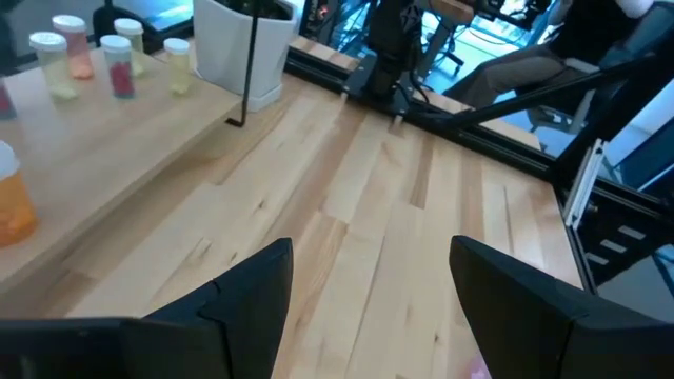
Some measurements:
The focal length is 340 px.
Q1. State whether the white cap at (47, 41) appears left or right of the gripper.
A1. Left

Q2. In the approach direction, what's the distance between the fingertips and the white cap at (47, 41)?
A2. 252 millimetres

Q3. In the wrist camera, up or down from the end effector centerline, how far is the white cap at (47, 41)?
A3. 81 millimetres up

